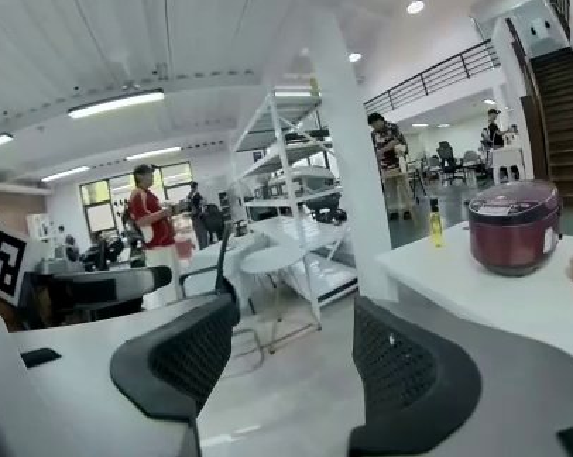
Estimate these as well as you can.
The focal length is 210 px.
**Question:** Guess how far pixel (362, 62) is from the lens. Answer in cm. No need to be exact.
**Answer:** Approx. 649 cm

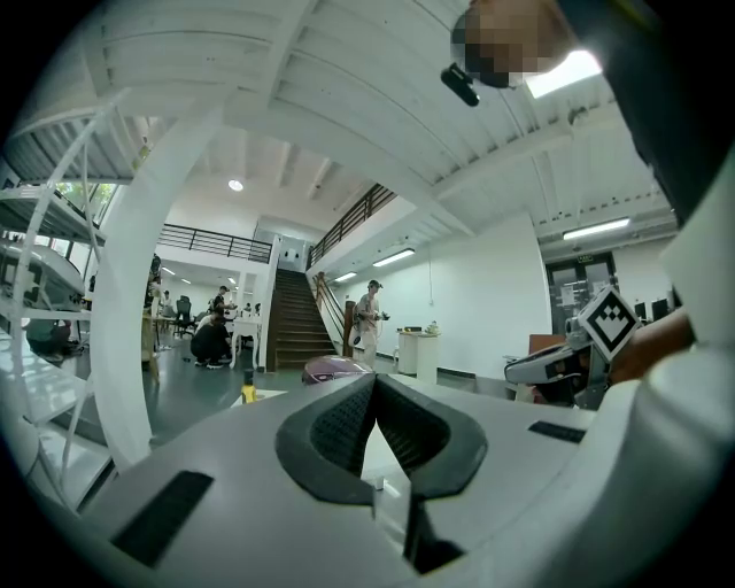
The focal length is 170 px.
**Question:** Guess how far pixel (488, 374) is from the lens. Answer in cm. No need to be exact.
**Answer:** Approx. 218 cm

